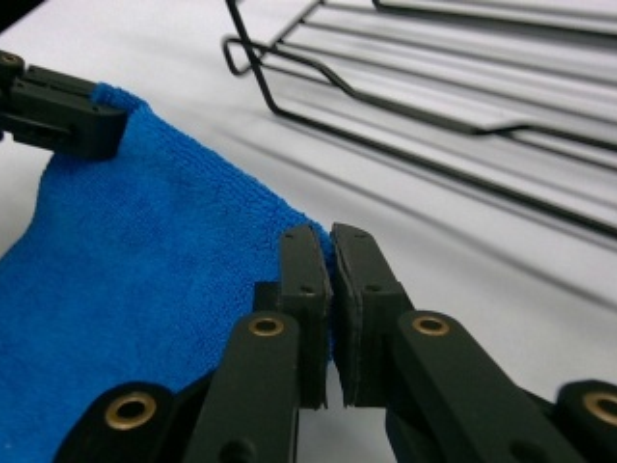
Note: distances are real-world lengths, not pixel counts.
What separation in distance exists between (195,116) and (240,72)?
4.2cm

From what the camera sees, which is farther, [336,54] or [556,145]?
[336,54]

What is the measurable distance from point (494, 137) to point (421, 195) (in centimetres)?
4.4

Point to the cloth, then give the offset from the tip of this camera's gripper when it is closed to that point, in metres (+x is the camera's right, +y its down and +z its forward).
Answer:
(137, 280), offset (-0.072, 0.012, 0.054)

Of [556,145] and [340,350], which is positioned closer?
[340,350]

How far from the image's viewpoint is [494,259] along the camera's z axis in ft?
0.527

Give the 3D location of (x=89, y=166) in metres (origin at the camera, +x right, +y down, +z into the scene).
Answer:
(-0.093, -0.027, 0.172)

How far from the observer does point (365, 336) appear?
7.9cm

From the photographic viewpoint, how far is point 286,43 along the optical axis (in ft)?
0.889

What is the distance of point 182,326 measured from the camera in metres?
0.157

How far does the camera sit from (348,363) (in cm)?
8.3

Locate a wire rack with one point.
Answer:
(496,87)

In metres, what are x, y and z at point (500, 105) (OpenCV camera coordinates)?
(0.090, -0.059, 0.202)

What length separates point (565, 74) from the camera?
7.98 inches

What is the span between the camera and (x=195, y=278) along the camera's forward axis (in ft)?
0.518

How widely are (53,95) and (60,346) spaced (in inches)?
3.92

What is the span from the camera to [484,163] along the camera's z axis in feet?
0.608

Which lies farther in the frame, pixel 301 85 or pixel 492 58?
pixel 301 85

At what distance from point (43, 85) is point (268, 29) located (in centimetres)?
17.2
